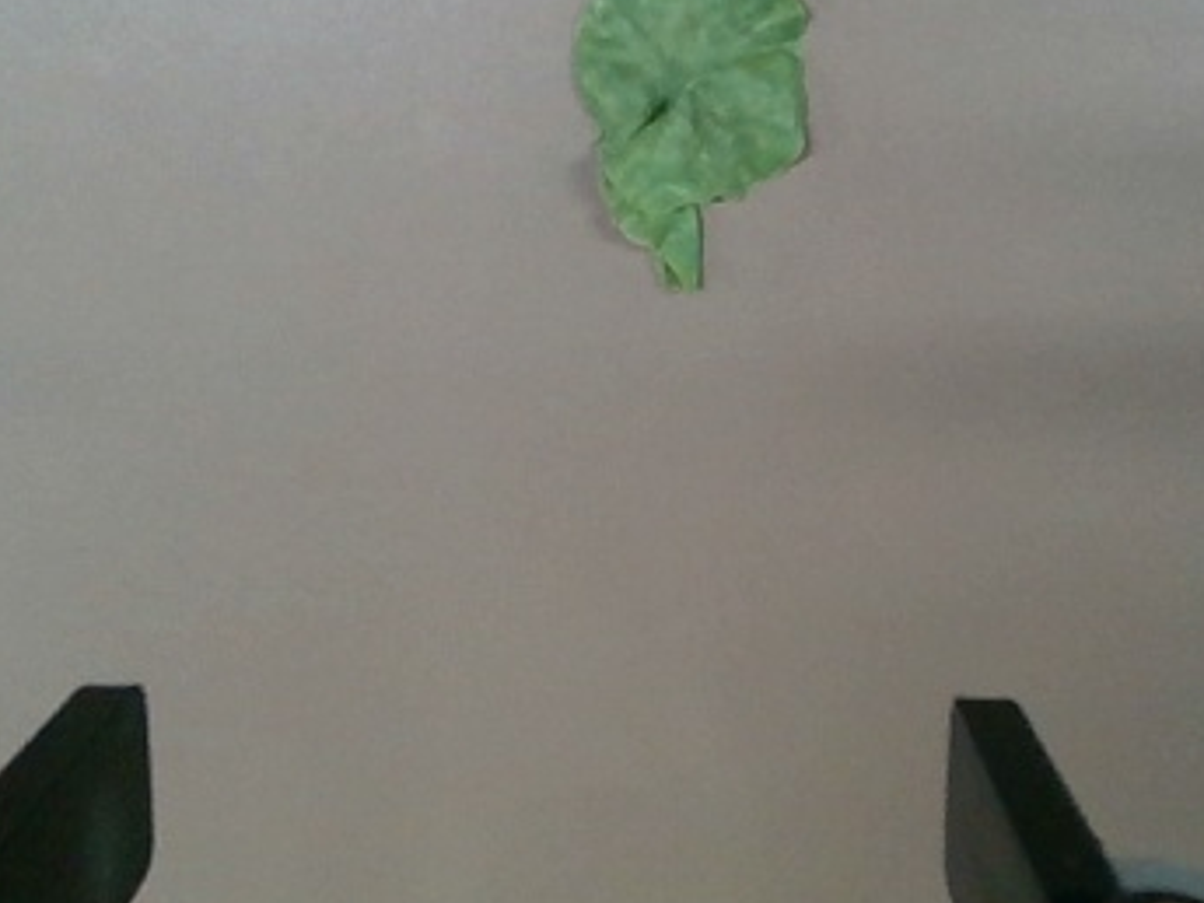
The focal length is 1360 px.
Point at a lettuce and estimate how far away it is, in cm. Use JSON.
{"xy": [691, 89], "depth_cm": 57.9}
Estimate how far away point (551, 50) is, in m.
0.586
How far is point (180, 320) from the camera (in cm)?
61.9
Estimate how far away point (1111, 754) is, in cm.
62.9
